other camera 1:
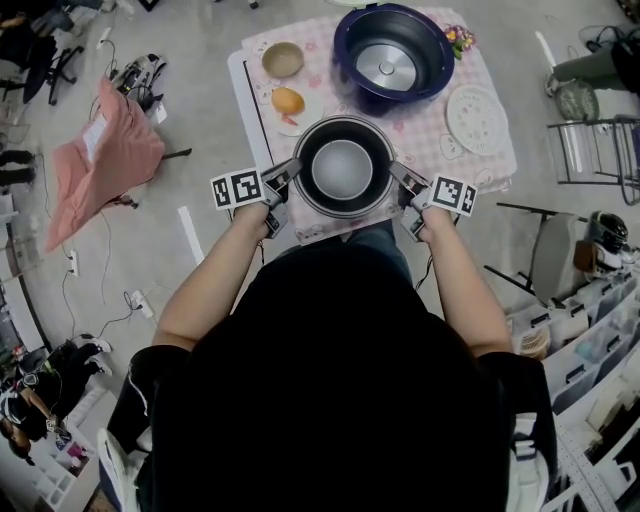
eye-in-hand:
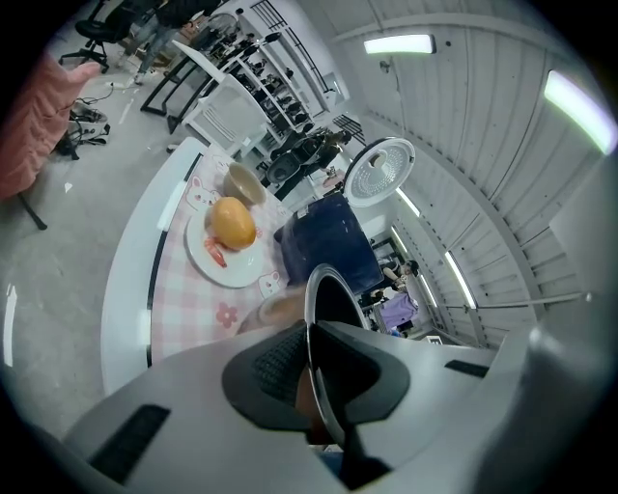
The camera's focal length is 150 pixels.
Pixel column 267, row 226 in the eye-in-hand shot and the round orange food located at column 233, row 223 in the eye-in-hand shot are 0.19 metres apart.
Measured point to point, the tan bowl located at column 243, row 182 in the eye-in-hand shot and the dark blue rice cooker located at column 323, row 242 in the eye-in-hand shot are 0.25 metres apart.
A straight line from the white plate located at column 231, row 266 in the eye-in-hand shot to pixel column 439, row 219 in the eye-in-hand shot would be 3.95 metres long.
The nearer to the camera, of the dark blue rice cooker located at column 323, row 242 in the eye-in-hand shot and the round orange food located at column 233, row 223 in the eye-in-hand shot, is the round orange food.
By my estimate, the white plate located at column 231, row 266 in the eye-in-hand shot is 0.22 metres from the camera.
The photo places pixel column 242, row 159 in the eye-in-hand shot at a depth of 2.10 metres.
